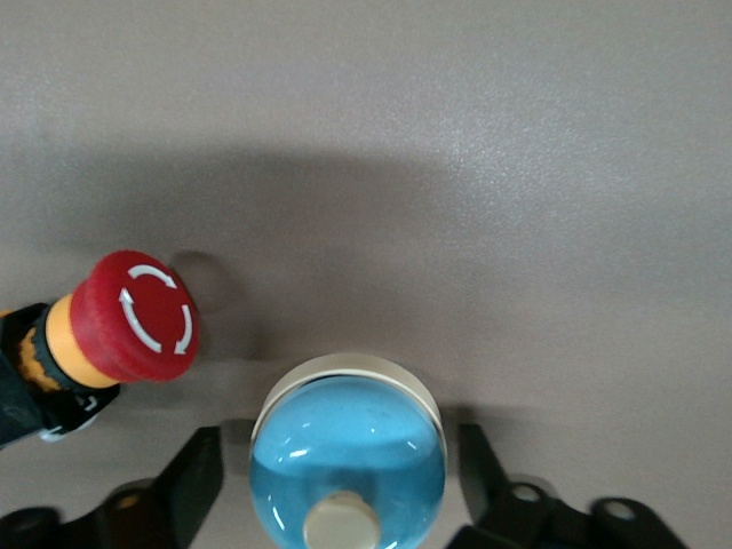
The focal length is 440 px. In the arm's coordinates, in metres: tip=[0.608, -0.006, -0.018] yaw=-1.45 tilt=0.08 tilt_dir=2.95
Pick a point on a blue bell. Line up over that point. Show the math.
Blue bell: pixel (350, 456)
Spot straight below the gripper: (339, 437)
Gap right in the picture ≈ 0.006 m
Gap up in the picture ≈ 0.019 m (measured parallel to the ground, though from here the point appears below the landing spot)
Picture right, in the arm's axes = (cos(yaw), sin(yaw)) = (cos(-1.45), sin(-1.45)) = (0.121, -0.993)
Picture up, in the arm's axes = (-sin(yaw), cos(yaw)) = (0.993, 0.121)
Move = gap right · picture right + gap up · picture up = 0.006 · (0.121, -0.993) + 0.019 · (0.993, 0.121) = (0.020, -0.004) m
Goal = tip + move = (0.608, -0.006) + (0.020, -0.004) = (0.628, -0.010) m
Distance to move = √(0.020² + (-0.004)²) = 0.02040 m
Lined up before the move (within 0.02 m)? 0.02040 ≥ 0.02, so no
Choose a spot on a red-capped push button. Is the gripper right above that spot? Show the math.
Red-capped push button: pixel (132, 319)
Spot straight below the gripper: (339, 437)
Gap right in the picture ≈ -0.050 m
Gap up in the picture ≈ 0.057 m
Picture right, in the arm's axes = (cos(yaw), sin(yaw)) = (cos(-1.45), sin(-1.45)) = (0.121, -0.993)
Picture up, in the arm's axes = (-sin(yaw), cos(yaw)) = (0.993, 0.121)
Move = gap right · picture right + gap up · picture up = -0.050 · (0.121, -0.993) + 0.057 · (0.993, 0.121) = (0.051, 0.057) m
Goal = tip + move = (0.608, -0.006) + (0.051, 0.057) = (0.659, 0.051) m
Distance to move = √(0.051² + 0.057²) = 0.076 m
Lined up (within 0.02 m)? 0.076 ≥ 0.02, so no
